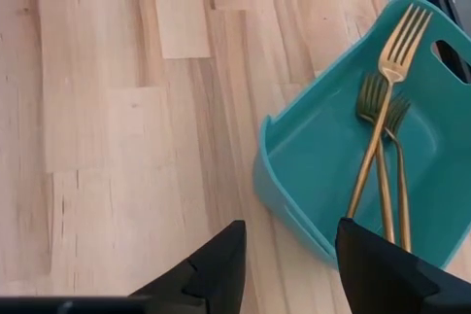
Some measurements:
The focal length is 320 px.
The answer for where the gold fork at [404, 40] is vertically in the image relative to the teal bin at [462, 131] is up.
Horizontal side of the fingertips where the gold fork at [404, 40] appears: right
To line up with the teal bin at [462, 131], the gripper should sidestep right.
